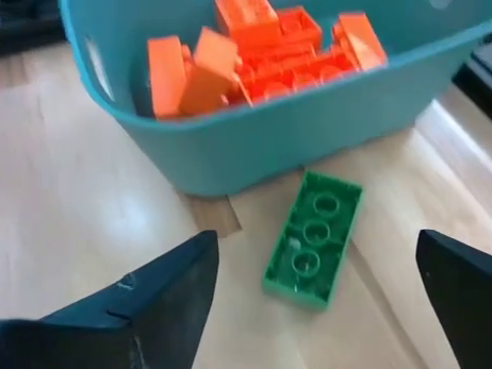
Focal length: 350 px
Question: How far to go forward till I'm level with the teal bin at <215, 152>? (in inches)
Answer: Around 1.9 inches forward.

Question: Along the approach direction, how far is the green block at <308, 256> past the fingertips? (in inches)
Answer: 1.8 inches in the pointing direction.

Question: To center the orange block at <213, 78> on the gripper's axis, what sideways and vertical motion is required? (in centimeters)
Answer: You'd move 5.0 centimeters left and 4.7 centimeters up.

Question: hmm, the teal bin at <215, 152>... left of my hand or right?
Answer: From what I can see, left.

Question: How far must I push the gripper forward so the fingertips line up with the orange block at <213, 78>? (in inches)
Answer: Around 3.3 inches forward.

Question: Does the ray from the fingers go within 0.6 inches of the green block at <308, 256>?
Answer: No

